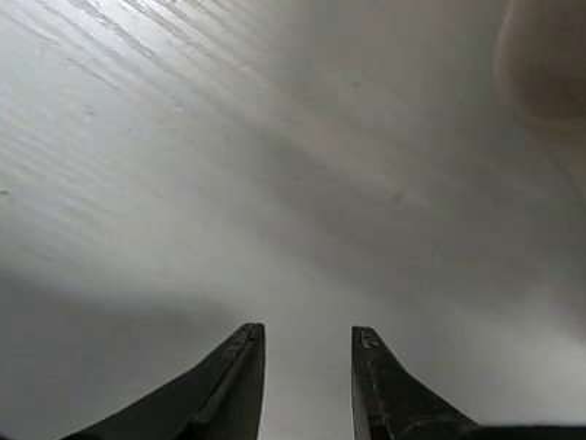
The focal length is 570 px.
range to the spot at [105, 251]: 19.1 cm.
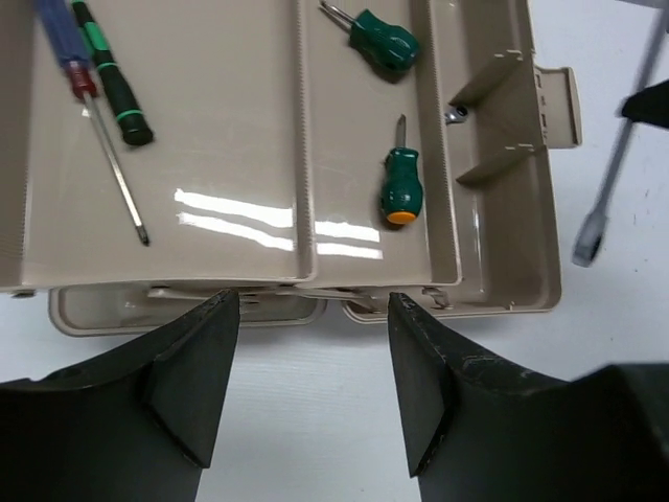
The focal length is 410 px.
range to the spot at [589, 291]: 51.3 cm.
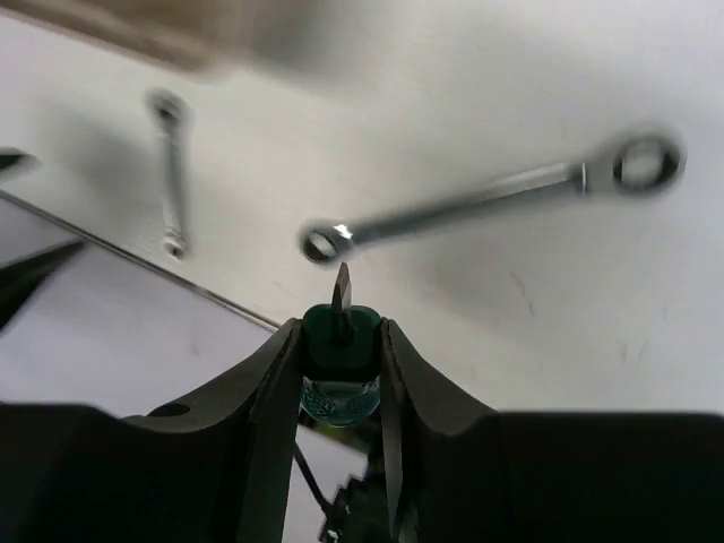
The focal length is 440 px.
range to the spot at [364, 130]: 26.7 cm.
